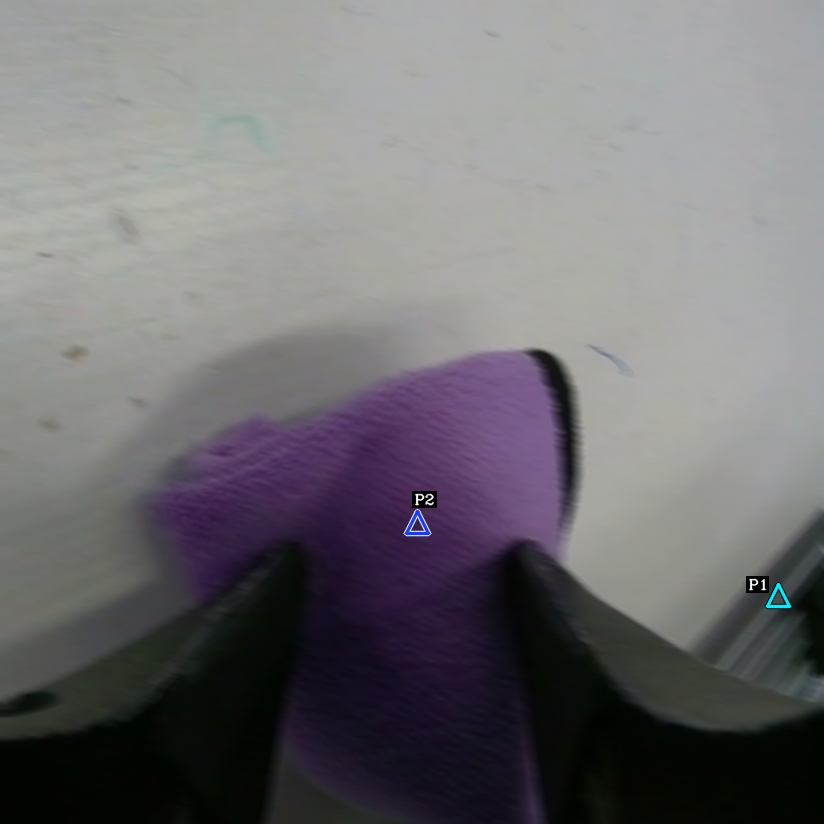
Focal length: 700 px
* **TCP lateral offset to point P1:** 18 centimetres right
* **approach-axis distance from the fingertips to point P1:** 9 centimetres
